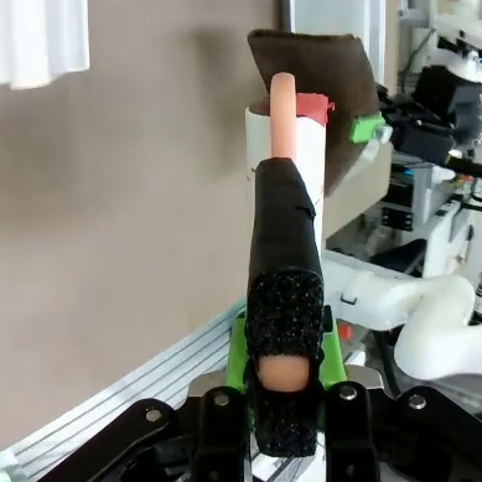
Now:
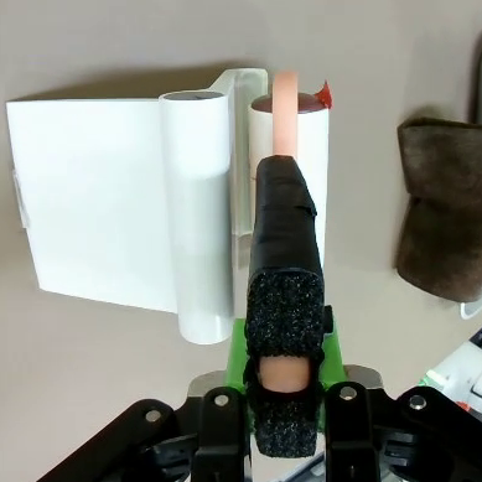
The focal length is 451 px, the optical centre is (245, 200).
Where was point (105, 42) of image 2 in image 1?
out of view
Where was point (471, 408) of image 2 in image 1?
[345, 321]
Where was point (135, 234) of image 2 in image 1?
out of view
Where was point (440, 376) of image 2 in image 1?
hidden
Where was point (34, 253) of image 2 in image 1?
out of view
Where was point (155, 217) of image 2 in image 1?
out of view
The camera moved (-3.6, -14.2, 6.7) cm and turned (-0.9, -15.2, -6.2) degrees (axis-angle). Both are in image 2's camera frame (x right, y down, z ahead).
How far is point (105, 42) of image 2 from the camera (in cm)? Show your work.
In image 1: out of view, so can't triangulate
Depth by eye ≈ 21.1 cm
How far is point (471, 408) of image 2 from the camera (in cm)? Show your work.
In image 1: (345, 321)
Lens distortion: too large to triangulate
Depth by eye ≈ 75.5 cm
